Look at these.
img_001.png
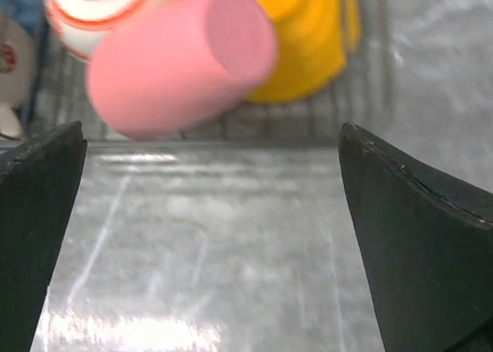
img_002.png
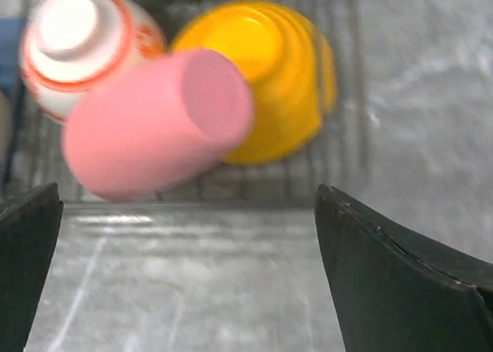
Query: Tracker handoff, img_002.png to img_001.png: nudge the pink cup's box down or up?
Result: up
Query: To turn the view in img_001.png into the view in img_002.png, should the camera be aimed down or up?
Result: up
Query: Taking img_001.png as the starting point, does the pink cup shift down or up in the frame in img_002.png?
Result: down
